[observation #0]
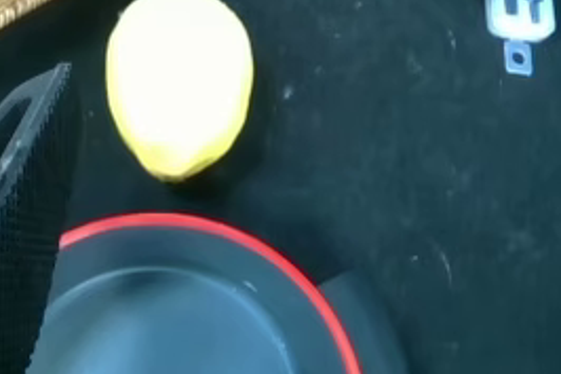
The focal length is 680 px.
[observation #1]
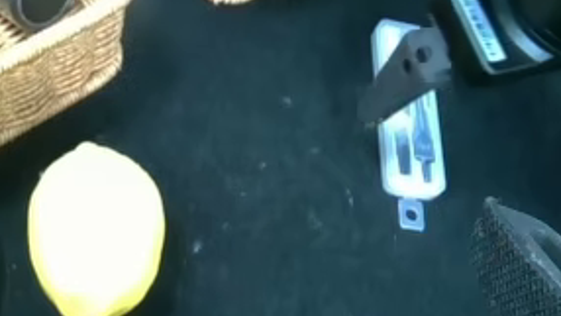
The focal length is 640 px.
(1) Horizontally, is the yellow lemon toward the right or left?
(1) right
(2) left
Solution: 2
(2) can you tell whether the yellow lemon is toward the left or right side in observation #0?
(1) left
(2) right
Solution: 1
